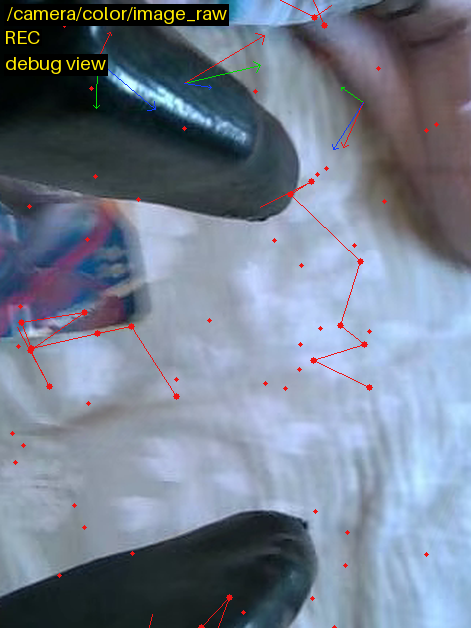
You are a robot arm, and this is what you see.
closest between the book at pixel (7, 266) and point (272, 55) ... The book at pixel (7, 266)
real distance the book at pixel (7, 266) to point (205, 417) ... 0.16 metres
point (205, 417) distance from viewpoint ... 0.40 metres
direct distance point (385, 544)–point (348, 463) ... 0.08 metres
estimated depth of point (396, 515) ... 0.49 metres
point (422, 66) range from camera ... 0.53 metres
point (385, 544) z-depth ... 0.48 metres
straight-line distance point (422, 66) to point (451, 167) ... 0.09 metres
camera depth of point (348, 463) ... 0.47 metres
